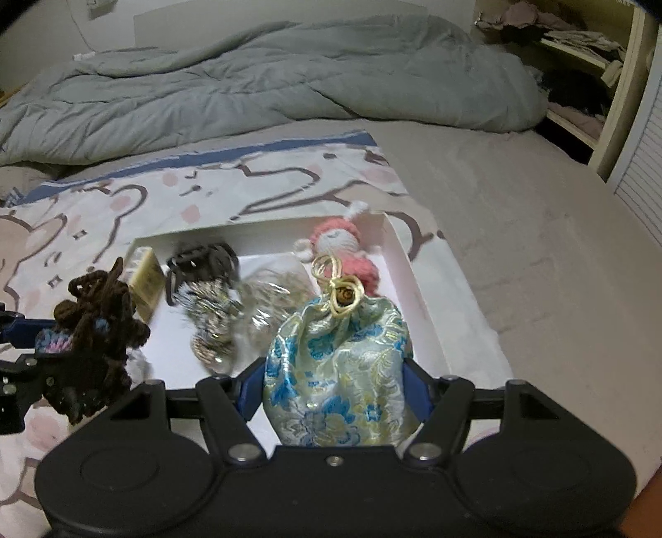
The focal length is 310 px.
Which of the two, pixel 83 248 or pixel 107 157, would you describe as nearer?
pixel 83 248

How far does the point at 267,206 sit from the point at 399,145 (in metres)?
0.349

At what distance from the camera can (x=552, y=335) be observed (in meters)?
0.314

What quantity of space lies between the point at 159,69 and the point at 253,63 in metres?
0.331

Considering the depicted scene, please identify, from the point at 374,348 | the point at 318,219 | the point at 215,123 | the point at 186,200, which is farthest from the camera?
the point at 215,123

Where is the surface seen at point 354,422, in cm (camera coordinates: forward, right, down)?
(11.4, 0.7, 5.3)

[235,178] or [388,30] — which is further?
[388,30]

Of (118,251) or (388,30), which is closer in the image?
(118,251)

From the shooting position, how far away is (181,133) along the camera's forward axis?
605mm

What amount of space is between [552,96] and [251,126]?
1038 mm

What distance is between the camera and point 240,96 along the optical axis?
2.014 ft

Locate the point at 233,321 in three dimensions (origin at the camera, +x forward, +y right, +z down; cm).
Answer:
(25.5, -9.0, 2.9)

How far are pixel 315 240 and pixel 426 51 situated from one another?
2.945 ft

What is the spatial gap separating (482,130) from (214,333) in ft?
2.831

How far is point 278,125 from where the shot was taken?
660 millimetres

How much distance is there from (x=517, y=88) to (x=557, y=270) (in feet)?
2.260

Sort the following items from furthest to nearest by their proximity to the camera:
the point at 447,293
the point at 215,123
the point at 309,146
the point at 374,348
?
the point at 215,123, the point at 309,146, the point at 447,293, the point at 374,348

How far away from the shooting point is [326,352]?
12.8 centimetres

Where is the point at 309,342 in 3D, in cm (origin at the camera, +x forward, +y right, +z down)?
(12.8, -1.2, 2.3)

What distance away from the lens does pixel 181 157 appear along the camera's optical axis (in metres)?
0.541

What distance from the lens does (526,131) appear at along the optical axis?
766 millimetres

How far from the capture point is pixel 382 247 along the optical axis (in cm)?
37.0

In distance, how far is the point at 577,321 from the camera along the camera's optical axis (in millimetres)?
325
